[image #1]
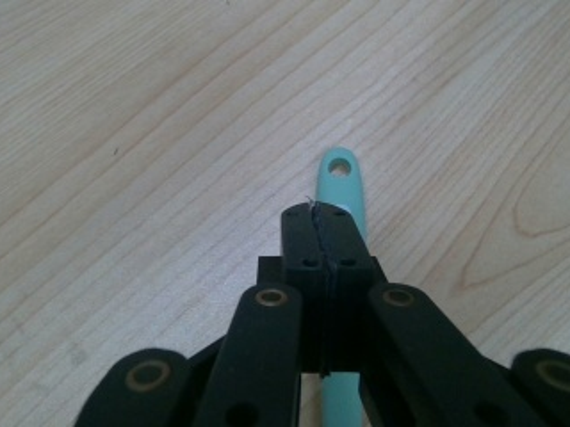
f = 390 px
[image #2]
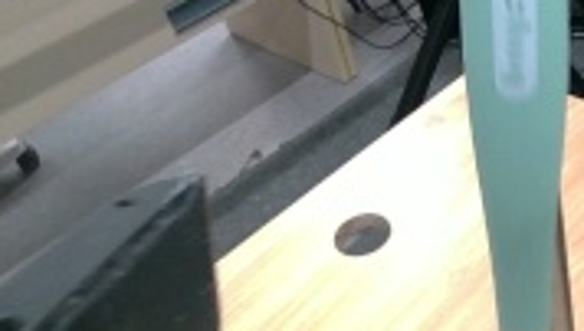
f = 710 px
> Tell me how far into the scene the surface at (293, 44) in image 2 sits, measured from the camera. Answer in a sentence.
Its depth is about 209.5 centimeters.
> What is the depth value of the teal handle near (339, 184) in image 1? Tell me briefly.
13.6 centimeters or so.
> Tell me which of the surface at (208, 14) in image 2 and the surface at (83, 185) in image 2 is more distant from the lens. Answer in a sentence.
The surface at (83, 185) in image 2 sits farther back.
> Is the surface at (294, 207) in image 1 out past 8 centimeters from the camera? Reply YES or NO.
YES.
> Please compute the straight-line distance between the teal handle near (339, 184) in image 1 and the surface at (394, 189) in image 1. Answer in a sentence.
I get 2.2 centimeters.
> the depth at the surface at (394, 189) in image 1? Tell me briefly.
About 14.2 centimeters from the camera.
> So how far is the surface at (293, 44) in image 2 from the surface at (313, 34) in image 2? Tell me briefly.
Just about 11.0 centimeters.
